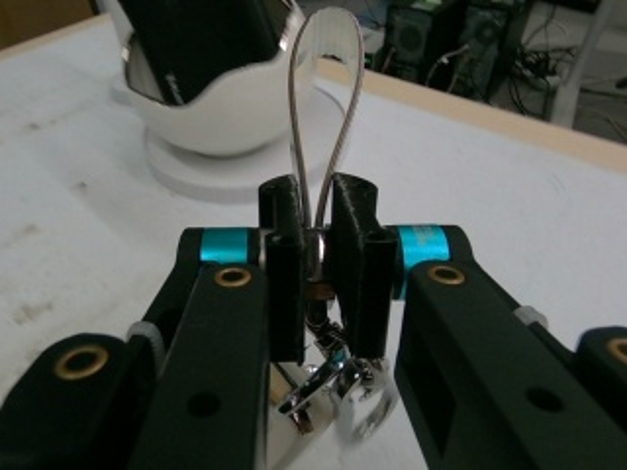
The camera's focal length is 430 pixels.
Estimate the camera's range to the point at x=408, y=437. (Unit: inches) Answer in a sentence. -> The point at x=408, y=437 lies at roughly 7 inches from the camera.
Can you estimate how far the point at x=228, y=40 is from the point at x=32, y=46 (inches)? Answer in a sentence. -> Going straight from the point at x=32, y=46 to the point at x=228, y=40 covers 18 inches.
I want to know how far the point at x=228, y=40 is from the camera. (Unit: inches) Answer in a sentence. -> The distance between the lens and the point at x=228, y=40 is 10 inches.
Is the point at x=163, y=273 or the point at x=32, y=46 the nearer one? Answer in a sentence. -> In this photo, of the point at x=163, y=273 and the point at x=32, y=46, the one closer to the camera is the point at x=163, y=273.
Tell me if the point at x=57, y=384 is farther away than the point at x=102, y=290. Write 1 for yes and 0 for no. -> 0
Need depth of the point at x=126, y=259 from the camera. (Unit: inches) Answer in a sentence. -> The point at x=126, y=259 lies at roughly 10 inches from the camera.
